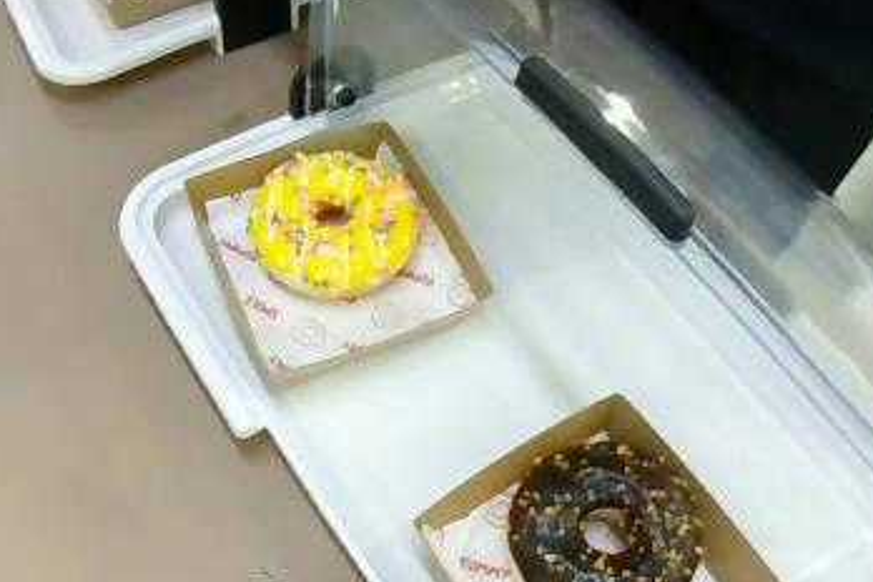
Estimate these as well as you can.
Question: 7 cm: is the yellow donut located at <334, 222> wider than that? (Y/N)
Answer: Y.

Question: If I'm looking through this camera, how far away is the chocolate donut located at <623, 485>? In centimeters, please. Tell me briefly.
Answer: 42.6 cm or so.

Question: Which is farther away in this picture, the yellow donut located at <334, 222> or the cardboard box located at <736, 560>? Tell me briefly.
Answer: The yellow donut, I'd say.

